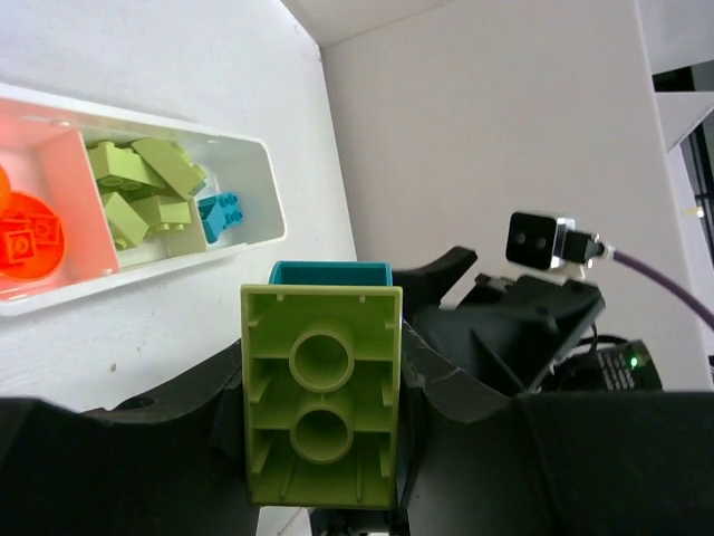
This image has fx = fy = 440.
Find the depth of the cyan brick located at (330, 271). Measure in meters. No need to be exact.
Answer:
0.12 m.
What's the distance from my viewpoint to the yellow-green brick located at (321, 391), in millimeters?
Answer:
93 mm.
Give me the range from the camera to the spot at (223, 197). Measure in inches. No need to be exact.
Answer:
16 in.
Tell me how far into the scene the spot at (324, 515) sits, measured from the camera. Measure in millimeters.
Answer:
512 mm.
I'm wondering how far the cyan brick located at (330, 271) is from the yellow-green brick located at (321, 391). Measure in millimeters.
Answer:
37 mm.
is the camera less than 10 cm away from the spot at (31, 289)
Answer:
No.
